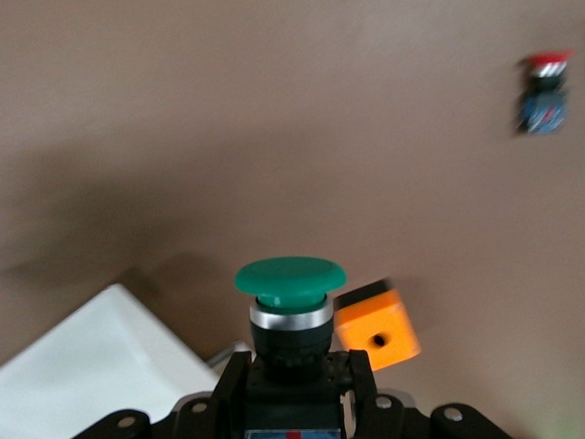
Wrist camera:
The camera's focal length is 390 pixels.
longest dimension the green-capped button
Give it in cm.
Roughly 3.5 centimeters
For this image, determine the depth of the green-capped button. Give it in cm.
Roughly 12.2 centimeters
